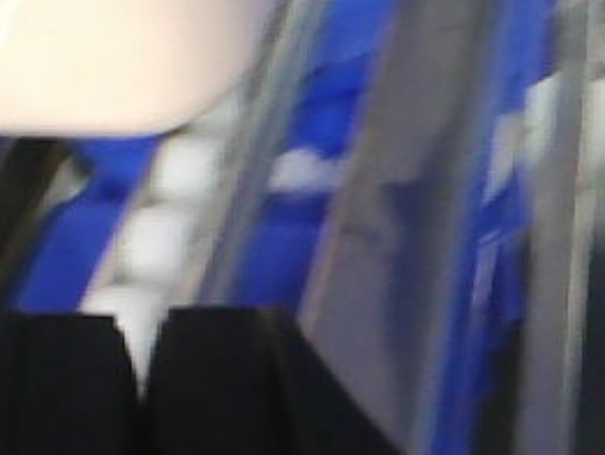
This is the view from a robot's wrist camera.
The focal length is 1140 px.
the point at column 195, row 88 z distance from camera: 370 millimetres
measured depth of the point at column 430, row 47: 405 millimetres
the point at column 123, row 287 camera distance: 393 millimetres
measured distance the point at column 238, row 128 to the point at column 292, row 5: 66 millimetres
line length the point at column 430, row 47 to the point at column 123, row 287: 135 millimetres
